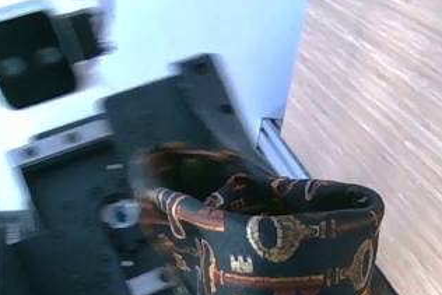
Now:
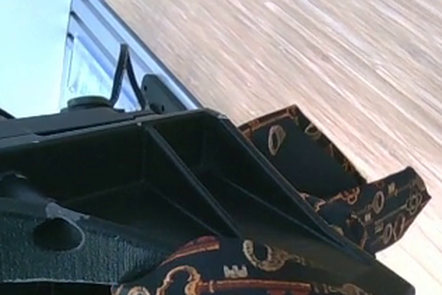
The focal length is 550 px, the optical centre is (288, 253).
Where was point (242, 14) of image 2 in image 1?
[386, 152]
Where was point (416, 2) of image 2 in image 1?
out of view
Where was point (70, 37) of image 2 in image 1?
hidden
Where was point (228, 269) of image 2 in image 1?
moved
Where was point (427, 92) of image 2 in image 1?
out of view
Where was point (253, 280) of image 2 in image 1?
moved
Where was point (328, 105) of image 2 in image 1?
out of view
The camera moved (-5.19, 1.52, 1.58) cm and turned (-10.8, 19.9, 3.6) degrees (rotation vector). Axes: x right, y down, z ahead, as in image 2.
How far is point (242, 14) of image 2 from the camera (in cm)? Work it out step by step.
In image 1: (386, 152)
Lens distortion: small
Corrected for the turn = (386, 152) rotated by (10.8, -19.9, -3.6) degrees = (182, 38)
Parallax in x = 182 - 242 = -60 px
Pixels from centre = 182 - 288 = -106 px
Depth = (focal length * move right - pixels from centre * move ahead) / parallax = (550 * (-5.19) - (-106) * 1.58) / (-60) = (-2854.5 - (-167.48)) / (-60) = -2687.02 / (-60) = 44.8 cm
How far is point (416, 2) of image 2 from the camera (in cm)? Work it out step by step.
In image 1: out of view, so can't triangulate
Estimated depth: about 33.4 cm
